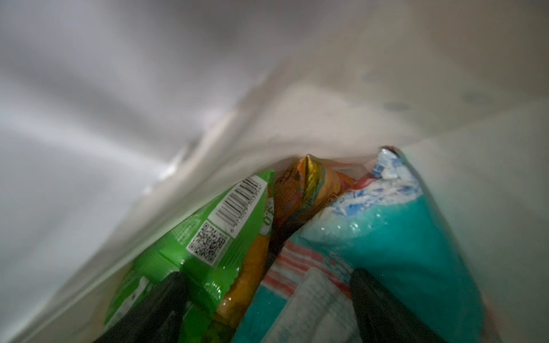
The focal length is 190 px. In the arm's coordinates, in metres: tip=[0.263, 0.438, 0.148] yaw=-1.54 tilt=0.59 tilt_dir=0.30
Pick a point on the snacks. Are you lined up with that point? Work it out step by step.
Snacks: at (309, 183)
Spot straight below the gripper: (266, 279)
Offset right in the image: about 0.022 m
Offset up in the image: about 0.044 m
Image right, in the arm's axes = (cos(yaw), sin(yaw)) = (cos(-1.54), sin(-1.54)) = (0.031, -1.000)
Image up, in the arm's axes = (-sin(yaw), cos(yaw)) = (1.000, 0.031)
Move = offset right * image right + offset up * image up = 0.022 * (0.031, -1.000) + 0.044 * (1.000, 0.031) = (0.045, -0.021) m
Target = tip + move = (0.263, 0.438) + (0.045, -0.021) = (0.308, 0.417) m
Distance to move = sqrt(0.045^2 + (-0.021)^2) = 0.050 m
Lined up (within 0.02 m)? 0.050 >= 0.02, so no
